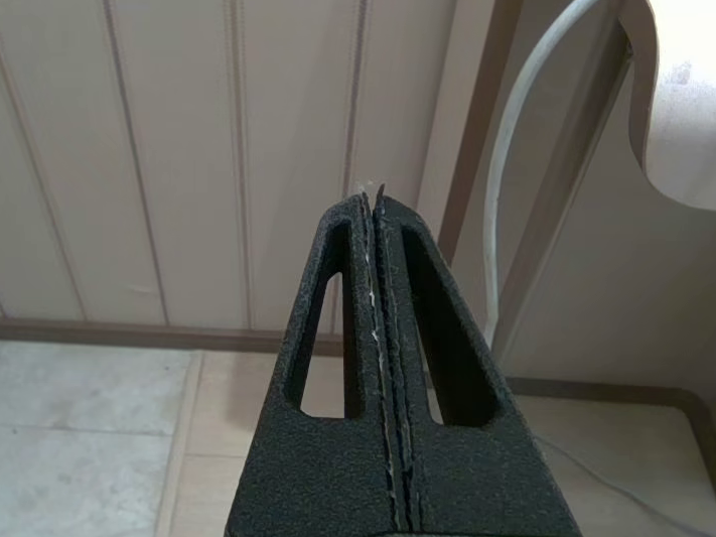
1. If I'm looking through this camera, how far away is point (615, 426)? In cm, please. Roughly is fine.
About 92 cm
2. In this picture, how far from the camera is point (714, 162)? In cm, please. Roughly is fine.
About 25 cm
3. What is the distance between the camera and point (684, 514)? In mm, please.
About 846 mm
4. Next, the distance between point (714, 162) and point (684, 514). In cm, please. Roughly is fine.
About 74 cm
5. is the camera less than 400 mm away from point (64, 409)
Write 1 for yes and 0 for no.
0
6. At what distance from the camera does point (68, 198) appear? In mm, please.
About 736 mm
